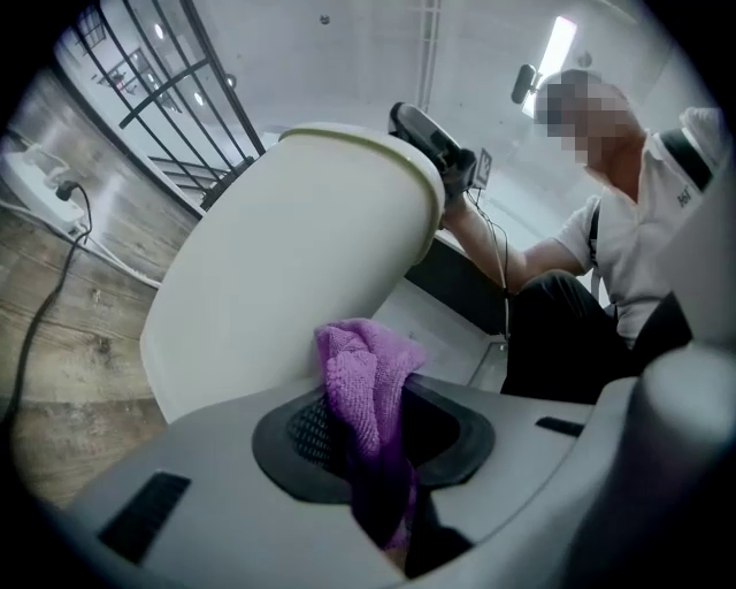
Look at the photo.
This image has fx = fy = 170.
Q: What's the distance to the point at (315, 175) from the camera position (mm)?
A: 147 millimeters
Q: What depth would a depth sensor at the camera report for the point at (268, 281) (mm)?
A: 124 millimeters
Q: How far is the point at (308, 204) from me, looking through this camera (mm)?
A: 139 millimeters
